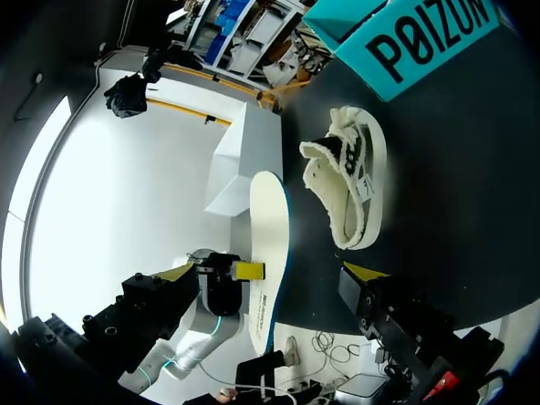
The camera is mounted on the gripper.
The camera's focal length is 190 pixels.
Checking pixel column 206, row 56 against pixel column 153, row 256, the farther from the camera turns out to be pixel column 206, row 56.
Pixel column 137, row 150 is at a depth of 1.4 m.
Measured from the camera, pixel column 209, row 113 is 1.9 m away.
